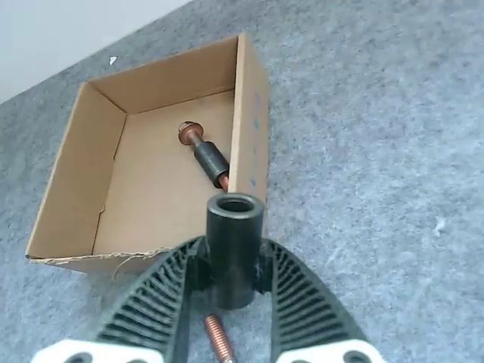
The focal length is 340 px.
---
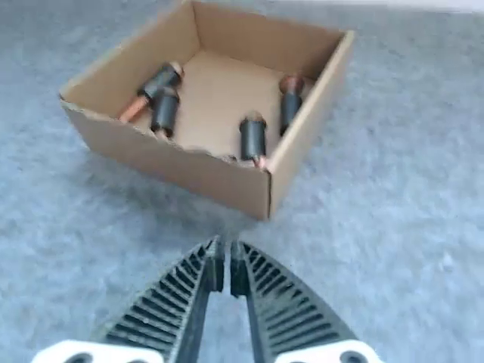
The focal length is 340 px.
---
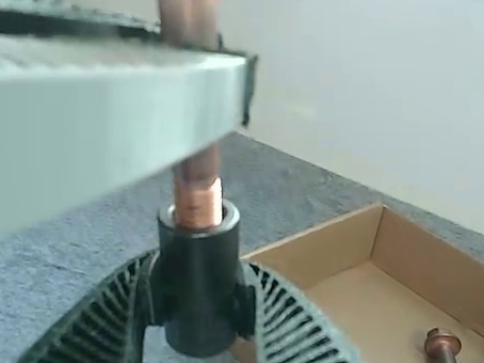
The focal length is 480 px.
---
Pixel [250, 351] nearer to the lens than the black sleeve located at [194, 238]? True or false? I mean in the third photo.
False.

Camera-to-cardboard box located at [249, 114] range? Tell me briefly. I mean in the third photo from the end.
Approximately 223 millimetres.

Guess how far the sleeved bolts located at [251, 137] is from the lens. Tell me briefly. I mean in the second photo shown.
About 233 millimetres from the camera.

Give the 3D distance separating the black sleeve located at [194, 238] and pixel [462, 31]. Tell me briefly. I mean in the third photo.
Around 382 millimetres.

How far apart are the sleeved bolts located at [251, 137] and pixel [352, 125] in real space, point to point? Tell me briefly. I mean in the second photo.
85 millimetres

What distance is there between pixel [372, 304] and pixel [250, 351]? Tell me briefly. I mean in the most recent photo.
Around 110 millimetres, point to point.

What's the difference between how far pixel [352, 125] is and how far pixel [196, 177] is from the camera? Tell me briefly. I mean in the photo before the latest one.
by 54 millimetres

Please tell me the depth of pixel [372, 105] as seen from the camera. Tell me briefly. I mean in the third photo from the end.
233 millimetres or so.

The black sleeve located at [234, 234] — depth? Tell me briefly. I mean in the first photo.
Close to 107 millimetres.

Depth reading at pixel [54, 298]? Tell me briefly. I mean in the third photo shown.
About 297 millimetres from the camera.

